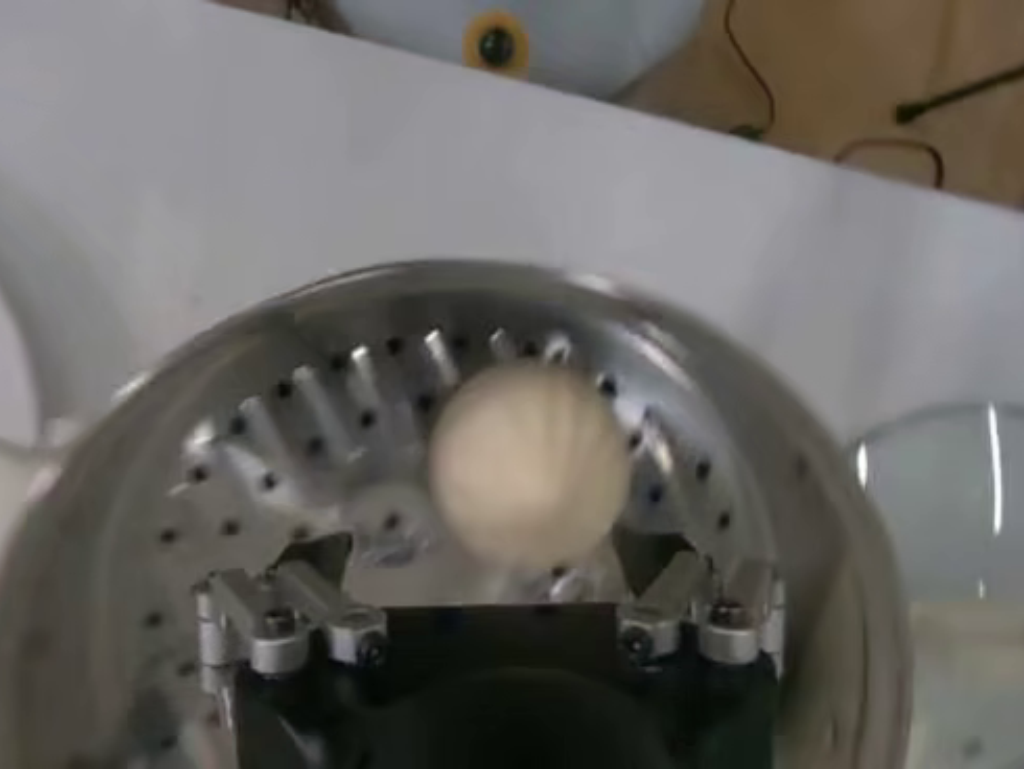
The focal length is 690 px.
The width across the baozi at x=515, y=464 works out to 7.2 centimeters.
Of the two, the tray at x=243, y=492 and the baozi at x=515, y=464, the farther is the tray.
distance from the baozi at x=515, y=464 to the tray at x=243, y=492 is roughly 11.1 centimeters
